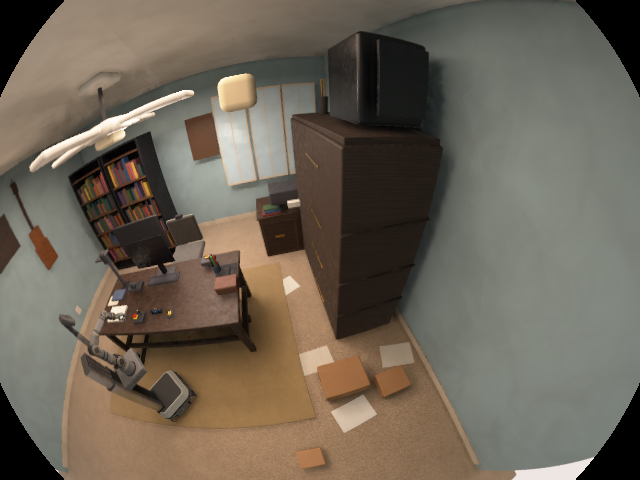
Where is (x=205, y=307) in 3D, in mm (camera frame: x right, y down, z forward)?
(-1035, 610, 1650)

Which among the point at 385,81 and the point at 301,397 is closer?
the point at 385,81

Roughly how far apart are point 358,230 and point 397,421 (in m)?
1.84

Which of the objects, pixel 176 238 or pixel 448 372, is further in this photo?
pixel 176 238

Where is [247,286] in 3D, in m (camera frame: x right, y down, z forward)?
(-0.919, 0.589, 2.526)

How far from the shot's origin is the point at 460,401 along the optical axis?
1.21 metres

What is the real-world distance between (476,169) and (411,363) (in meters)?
1.95

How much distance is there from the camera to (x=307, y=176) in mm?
1876

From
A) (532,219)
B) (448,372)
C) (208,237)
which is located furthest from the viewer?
(208,237)

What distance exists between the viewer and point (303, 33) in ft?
4.78

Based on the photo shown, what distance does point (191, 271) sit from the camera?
2.00 metres

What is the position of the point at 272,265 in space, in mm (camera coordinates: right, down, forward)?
(-709, 380, 3083)

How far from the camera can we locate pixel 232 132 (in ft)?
9.94

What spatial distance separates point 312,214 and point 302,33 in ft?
6.58

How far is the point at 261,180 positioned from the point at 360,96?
3.23 meters

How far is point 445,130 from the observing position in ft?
3.67

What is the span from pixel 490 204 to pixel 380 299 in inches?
49.14

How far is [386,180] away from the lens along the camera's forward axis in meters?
1.08

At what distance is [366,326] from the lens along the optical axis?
212.3 centimetres

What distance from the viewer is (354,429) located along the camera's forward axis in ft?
4.48

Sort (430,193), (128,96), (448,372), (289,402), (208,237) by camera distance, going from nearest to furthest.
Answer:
(430,193), (448,372), (289,402), (128,96), (208,237)

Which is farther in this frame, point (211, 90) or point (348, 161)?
point (211, 90)

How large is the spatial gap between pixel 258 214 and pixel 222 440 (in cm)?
282.5
